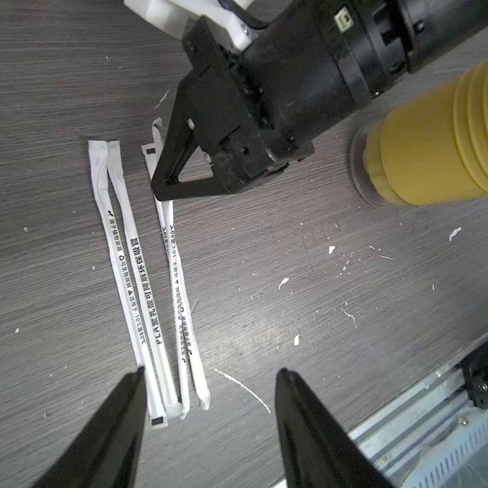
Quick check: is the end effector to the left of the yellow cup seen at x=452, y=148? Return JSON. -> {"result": true}
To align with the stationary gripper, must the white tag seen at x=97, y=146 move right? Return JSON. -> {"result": true}
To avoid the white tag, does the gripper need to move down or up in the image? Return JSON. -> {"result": "down"}
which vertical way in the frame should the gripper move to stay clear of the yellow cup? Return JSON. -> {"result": "down"}
